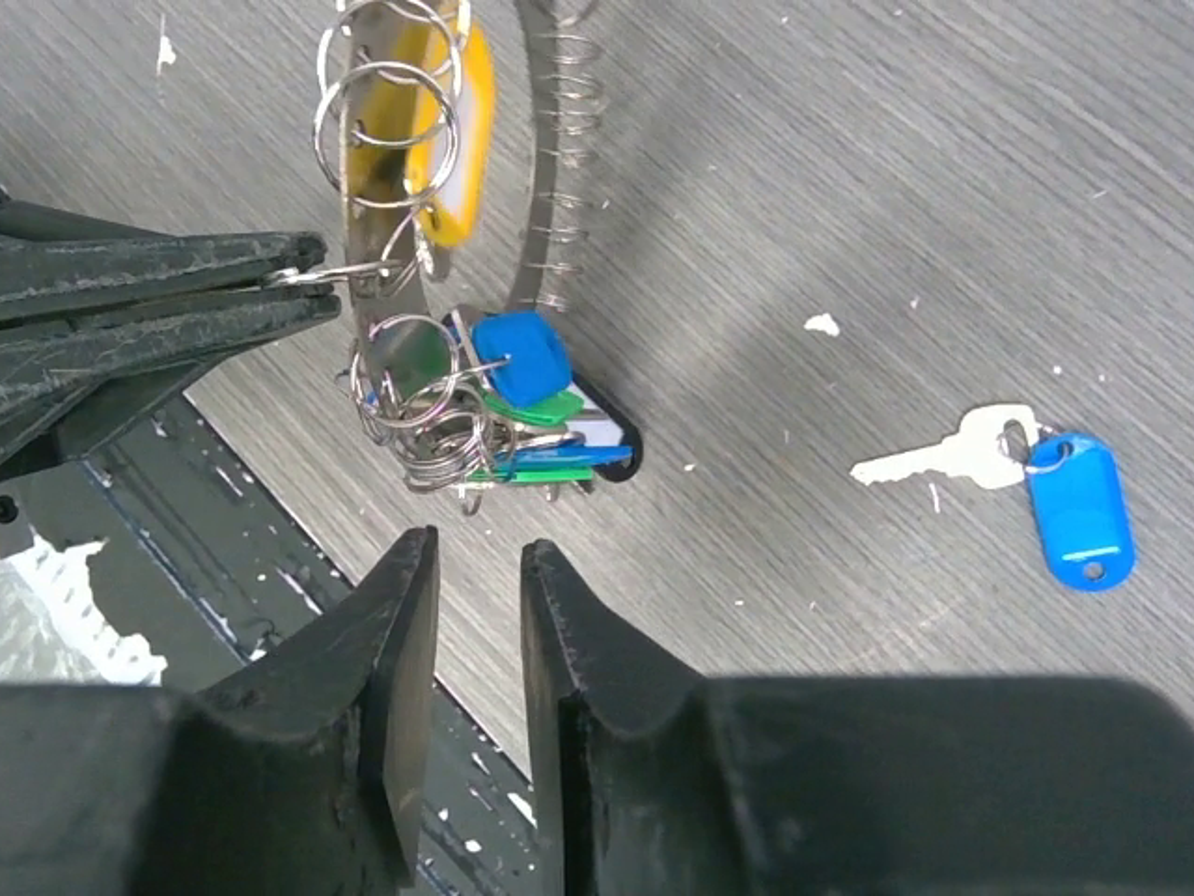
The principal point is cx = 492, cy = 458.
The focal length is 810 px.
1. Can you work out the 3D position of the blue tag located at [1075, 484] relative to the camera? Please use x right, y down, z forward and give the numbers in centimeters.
[17.3, 0.8, 23.7]
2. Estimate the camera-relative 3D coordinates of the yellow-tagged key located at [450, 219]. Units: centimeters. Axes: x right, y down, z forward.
[-0.7, -4.3, 14.5]
